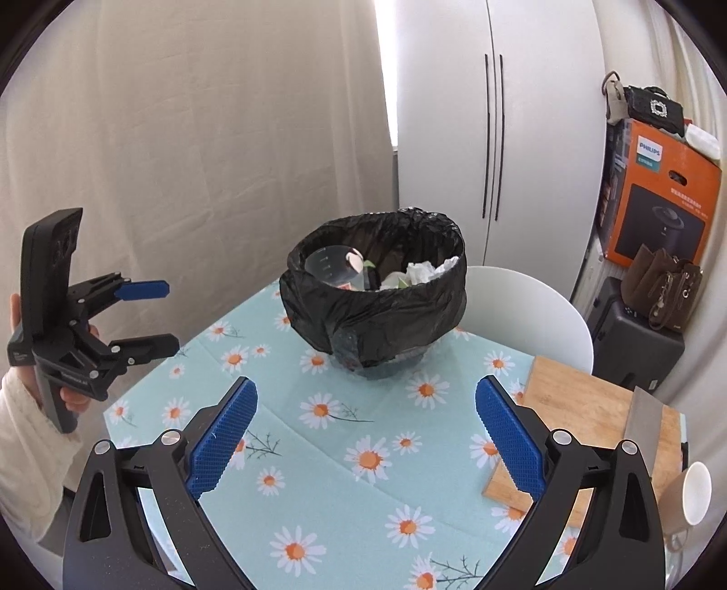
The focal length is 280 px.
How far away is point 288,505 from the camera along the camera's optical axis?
267 mm

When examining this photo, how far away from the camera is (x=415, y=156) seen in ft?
4.073

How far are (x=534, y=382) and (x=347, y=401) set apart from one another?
0.288 metres

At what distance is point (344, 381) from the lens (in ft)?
1.382

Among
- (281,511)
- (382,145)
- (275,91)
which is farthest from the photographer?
(382,145)

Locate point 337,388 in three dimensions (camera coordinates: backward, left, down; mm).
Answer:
(-412, 38, 132)

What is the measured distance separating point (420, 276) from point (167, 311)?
0.671 meters

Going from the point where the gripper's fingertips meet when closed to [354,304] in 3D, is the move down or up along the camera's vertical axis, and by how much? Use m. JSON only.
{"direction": "up", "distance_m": 0.034}

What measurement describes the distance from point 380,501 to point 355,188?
1.121 m

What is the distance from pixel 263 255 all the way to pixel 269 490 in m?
0.738

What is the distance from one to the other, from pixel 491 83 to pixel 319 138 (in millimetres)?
774

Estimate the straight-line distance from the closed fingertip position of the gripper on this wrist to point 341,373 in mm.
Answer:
318

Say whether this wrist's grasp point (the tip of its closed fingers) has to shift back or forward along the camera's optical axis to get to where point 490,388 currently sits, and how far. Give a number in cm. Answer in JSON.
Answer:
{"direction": "back", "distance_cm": 3.1}

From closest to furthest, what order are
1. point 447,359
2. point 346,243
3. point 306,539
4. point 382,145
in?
point 306,539 → point 447,359 → point 346,243 → point 382,145

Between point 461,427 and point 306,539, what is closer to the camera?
point 306,539

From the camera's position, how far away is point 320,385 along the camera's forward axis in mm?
420

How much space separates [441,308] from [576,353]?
1.024 feet

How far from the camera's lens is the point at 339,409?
1.253ft

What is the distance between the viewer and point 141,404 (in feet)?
1.249

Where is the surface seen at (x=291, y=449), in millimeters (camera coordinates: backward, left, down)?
(-333, 95, 199)

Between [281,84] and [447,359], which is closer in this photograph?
[447,359]

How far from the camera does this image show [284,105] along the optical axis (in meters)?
0.710

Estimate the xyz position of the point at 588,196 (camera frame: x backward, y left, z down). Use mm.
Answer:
(-830, -953, -444)

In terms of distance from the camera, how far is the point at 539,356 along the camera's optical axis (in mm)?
390

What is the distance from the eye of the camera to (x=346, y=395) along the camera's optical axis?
1.317 ft

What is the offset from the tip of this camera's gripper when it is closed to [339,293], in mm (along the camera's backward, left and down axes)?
(-166, 26, -45)

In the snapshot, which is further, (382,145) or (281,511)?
(382,145)
